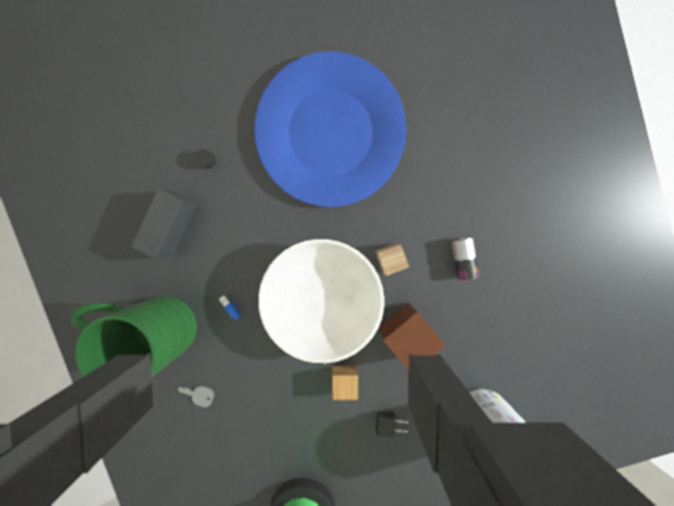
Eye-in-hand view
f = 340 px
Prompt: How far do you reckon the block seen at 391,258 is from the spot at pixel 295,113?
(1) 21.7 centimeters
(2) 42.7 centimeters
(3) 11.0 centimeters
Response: (1) 21.7 centimeters

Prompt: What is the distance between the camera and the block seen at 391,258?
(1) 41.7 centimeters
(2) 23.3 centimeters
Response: (1) 41.7 centimeters

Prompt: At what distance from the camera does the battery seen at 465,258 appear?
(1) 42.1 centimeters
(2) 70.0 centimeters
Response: (1) 42.1 centimeters

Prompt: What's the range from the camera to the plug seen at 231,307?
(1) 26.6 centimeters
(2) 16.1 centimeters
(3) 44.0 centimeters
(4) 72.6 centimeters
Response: (3) 44.0 centimeters

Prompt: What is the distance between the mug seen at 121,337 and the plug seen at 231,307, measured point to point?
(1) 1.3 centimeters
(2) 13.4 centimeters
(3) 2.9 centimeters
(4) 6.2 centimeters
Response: (2) 13.4 centimeters

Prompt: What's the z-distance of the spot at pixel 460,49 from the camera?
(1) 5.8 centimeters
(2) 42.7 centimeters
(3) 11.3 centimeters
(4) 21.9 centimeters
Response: (2) 42.7 centimeters

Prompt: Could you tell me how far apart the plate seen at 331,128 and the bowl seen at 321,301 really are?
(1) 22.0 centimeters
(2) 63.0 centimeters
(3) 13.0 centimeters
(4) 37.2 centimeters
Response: (1) 22.0 centimeters

